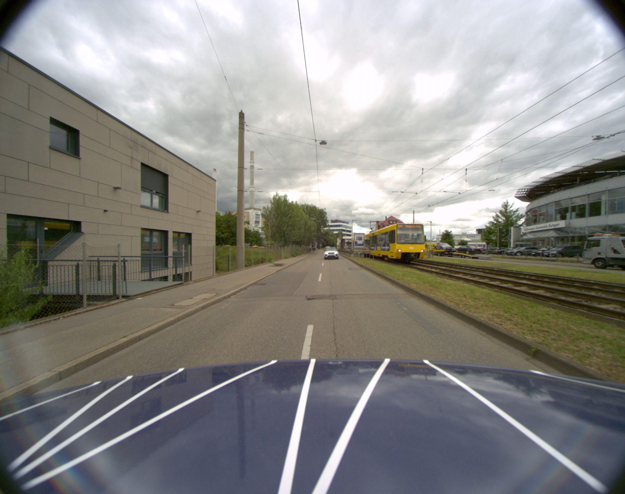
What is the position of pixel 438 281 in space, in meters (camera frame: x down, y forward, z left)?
(1.52, 10.43, -5.92)

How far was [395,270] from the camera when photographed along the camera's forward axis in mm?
15077

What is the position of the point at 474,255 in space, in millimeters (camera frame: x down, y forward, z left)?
(937, 34294, -25093)

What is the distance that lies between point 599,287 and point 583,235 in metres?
32.5

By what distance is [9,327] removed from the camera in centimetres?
484

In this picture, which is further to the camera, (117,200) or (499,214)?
(499,214)

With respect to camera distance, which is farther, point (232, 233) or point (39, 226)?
point (232, 233)

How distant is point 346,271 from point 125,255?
12.4 m

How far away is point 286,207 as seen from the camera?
3477cm

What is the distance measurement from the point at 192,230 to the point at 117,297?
10726 mm

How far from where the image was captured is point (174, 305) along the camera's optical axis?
6.49 m

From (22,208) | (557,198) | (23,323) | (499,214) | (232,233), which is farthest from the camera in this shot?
(232,233)

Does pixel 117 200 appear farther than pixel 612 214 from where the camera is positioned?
No

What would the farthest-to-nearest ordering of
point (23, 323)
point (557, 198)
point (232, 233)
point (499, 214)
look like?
point (232, 233) > point (499, 214) > point (557, 198) > point (23, 323)

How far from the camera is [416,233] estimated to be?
19.1 meters

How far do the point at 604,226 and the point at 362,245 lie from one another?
30648mm

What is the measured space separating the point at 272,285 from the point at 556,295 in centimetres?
1061

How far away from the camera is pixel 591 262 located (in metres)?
17.6

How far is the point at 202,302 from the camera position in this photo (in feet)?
22.7

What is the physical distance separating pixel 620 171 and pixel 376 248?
36820 mm

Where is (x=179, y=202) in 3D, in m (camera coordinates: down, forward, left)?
(-3.04, 14.42, 8.80)

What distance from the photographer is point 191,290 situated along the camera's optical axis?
8.45 metres

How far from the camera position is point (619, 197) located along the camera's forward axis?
28446 millimetres
